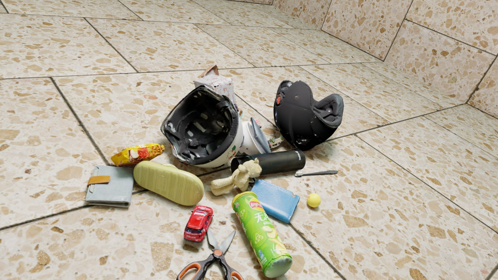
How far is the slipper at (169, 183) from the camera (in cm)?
92.2
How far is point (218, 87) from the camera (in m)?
1.193
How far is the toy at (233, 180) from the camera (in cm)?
98.9
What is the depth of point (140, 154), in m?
0.926
